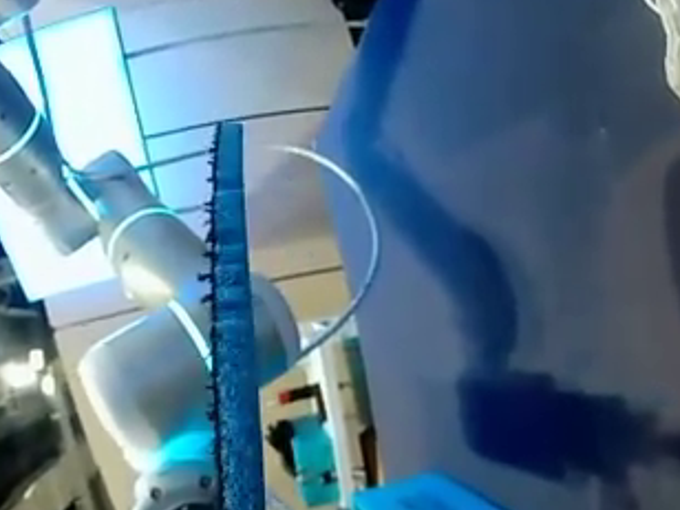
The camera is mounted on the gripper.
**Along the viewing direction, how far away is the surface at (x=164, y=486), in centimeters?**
25.5 cm

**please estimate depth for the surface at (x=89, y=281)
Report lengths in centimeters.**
171.1 cm

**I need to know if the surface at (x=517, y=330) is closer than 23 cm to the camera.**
No

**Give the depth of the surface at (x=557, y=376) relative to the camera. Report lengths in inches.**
14.6 in

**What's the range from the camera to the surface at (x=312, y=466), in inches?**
68.5 in

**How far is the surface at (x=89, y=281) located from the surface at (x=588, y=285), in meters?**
1.835 m

